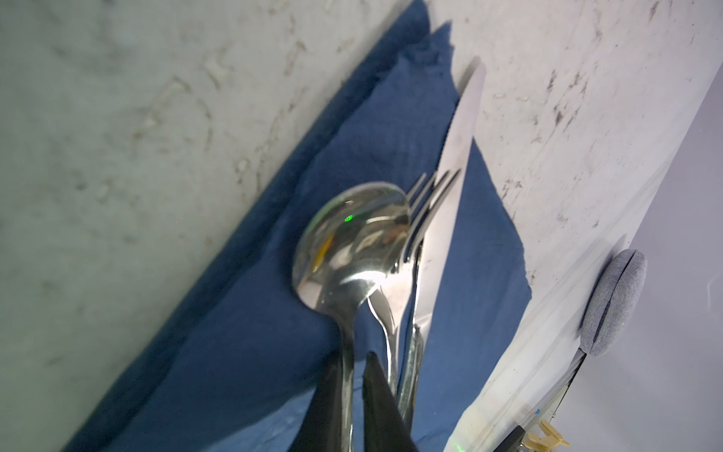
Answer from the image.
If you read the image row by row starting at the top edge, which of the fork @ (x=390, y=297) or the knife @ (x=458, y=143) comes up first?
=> the knife
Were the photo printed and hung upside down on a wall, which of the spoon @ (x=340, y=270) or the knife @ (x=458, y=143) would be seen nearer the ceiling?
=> the spoon
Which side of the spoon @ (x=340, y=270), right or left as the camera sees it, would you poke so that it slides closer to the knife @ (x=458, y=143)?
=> left
